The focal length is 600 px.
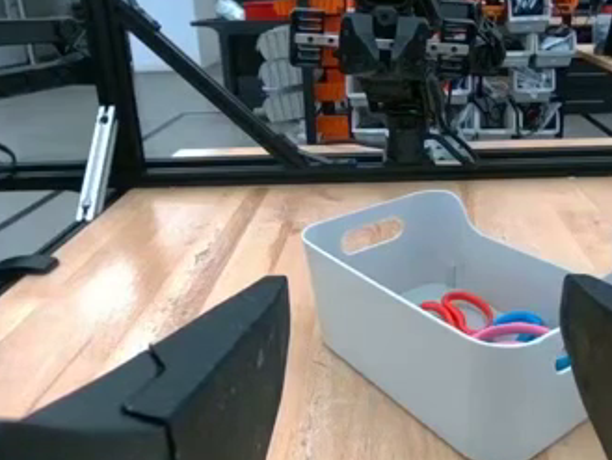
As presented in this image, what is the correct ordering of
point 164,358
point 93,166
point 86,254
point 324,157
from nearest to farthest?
1. point 164,358
2. point 86,254
3. point 93,166
4. point 324,157

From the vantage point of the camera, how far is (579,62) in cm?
240.9

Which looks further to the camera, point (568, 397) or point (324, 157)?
point (324, 157)

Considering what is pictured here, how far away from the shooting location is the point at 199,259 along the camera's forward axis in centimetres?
58.2

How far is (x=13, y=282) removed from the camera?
1.864ft

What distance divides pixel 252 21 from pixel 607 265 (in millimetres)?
2954

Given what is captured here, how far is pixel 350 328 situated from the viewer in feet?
1.253

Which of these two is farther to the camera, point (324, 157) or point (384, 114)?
point (324, 157)

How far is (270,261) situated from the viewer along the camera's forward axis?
0.565 meters

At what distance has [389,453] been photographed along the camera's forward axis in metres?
0.327

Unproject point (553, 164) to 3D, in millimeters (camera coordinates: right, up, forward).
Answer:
(306, 80, 713)

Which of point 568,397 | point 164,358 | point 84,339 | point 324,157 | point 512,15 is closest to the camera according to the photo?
point 164,358

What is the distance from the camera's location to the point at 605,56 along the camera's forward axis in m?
2.104

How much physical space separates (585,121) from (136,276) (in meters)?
3.916

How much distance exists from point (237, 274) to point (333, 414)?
21.0 centimetres

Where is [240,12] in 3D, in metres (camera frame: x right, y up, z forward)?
(-0.372, 1.269, 3.489)

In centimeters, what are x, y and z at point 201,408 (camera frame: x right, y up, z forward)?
(-1.1, -1.9, 6.8)

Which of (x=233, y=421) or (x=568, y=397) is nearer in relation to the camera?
(x=233, y=421)

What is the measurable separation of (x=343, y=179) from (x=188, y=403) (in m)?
0.697

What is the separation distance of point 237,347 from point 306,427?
0.962 feet

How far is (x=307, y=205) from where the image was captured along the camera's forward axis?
0.693 meters

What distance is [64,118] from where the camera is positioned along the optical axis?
512.7cm

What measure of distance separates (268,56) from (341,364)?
258.0 centimetres
